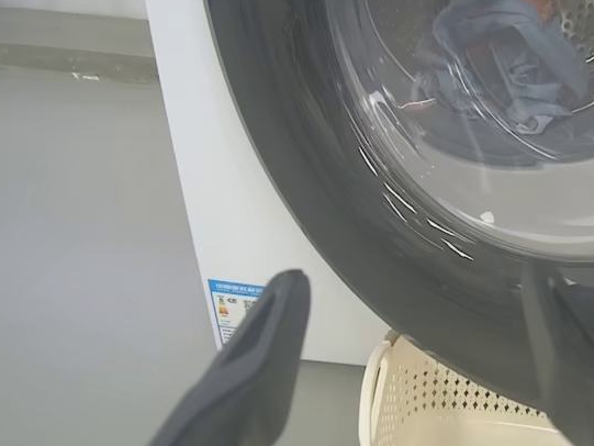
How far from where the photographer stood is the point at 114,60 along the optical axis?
135.8cm

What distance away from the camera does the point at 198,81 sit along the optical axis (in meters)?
0.489

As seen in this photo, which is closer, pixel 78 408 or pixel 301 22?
pixel 301 22

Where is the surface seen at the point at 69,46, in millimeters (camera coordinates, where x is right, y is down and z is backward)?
(-505, -405, -1377)

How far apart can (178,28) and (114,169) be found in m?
0.680

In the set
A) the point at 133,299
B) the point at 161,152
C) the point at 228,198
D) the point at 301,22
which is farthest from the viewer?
the point at 161,152

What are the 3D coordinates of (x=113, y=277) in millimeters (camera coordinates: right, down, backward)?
(-256, 80, -865)

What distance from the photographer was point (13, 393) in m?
0.703

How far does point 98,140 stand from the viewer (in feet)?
3.961

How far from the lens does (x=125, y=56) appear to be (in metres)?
1.338

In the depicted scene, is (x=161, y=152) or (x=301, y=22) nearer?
(x=301, y=22)

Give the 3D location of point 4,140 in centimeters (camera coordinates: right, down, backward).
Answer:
(-56.0, -16.4, -121.4)

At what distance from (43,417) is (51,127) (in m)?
0.756

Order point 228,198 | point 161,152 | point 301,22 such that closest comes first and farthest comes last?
point 301,22
point 228,198
point 161,152

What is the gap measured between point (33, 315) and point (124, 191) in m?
0.293

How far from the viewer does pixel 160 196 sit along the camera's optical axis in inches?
40.29

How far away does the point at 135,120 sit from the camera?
4.137 ft

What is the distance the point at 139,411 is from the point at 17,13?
128.9 centimetres

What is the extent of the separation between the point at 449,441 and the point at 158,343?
390 millimetres

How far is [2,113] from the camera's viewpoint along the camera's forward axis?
131.9 centimetres

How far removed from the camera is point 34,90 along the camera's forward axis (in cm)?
140.9

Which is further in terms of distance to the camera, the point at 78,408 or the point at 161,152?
the point at 161,152

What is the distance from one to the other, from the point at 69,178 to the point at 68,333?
15.60 inches
